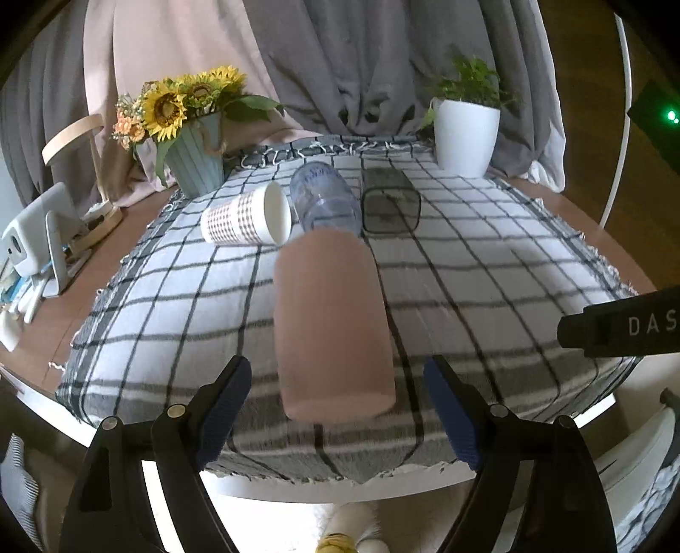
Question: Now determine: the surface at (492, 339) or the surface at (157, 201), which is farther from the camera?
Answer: surface at (157, 201)

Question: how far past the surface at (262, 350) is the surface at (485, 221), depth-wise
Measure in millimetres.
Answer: 122

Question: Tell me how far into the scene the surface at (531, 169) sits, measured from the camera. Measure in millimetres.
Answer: 440

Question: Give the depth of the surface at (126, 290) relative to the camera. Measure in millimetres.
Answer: 258

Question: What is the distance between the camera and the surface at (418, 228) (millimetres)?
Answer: 301

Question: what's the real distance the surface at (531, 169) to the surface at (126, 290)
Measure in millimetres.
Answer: 808

